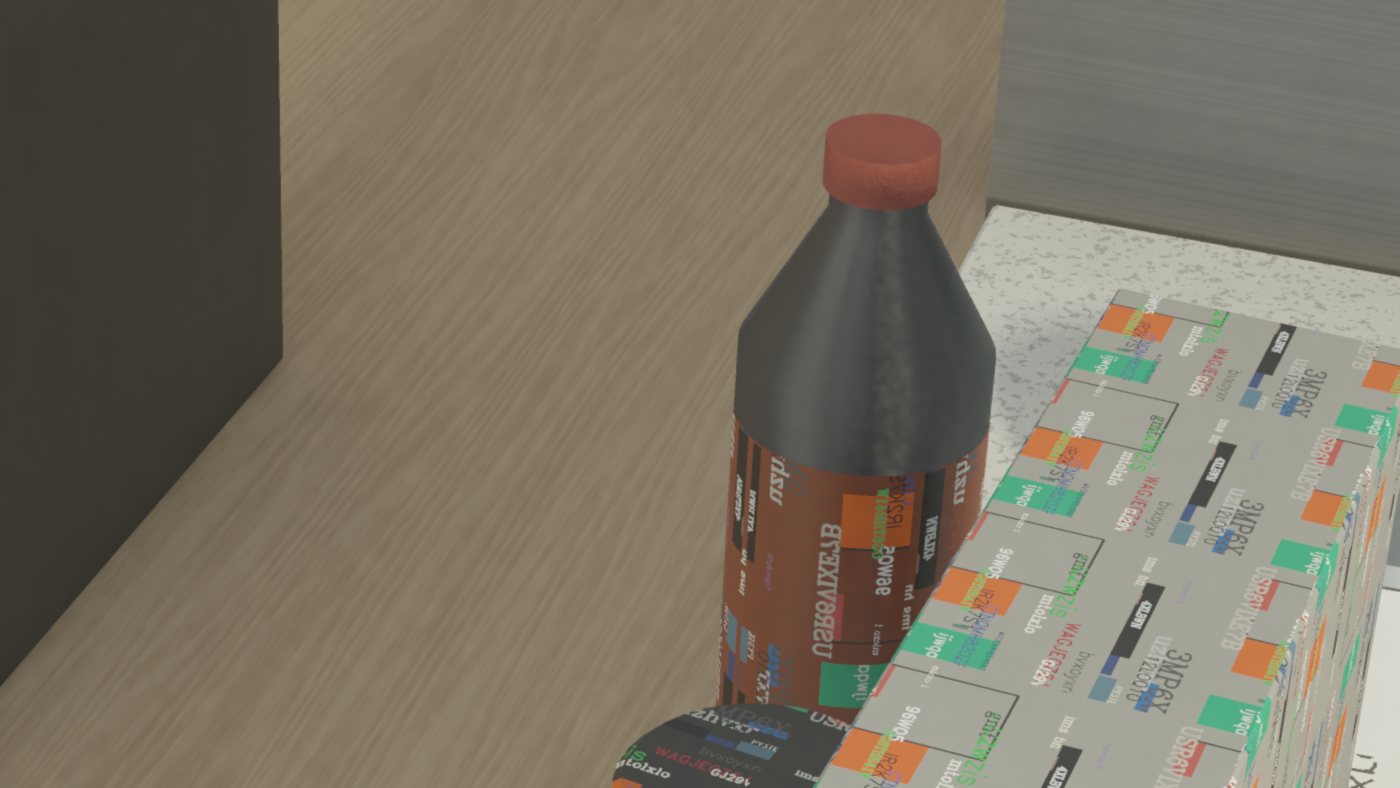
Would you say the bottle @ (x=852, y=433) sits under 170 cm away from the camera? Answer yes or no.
Yes

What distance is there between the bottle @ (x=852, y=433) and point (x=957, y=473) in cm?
Roughly 3.5 cm in a straight line.

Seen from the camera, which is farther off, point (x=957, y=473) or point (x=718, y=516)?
Point (x=718, y=516) sits farther back.

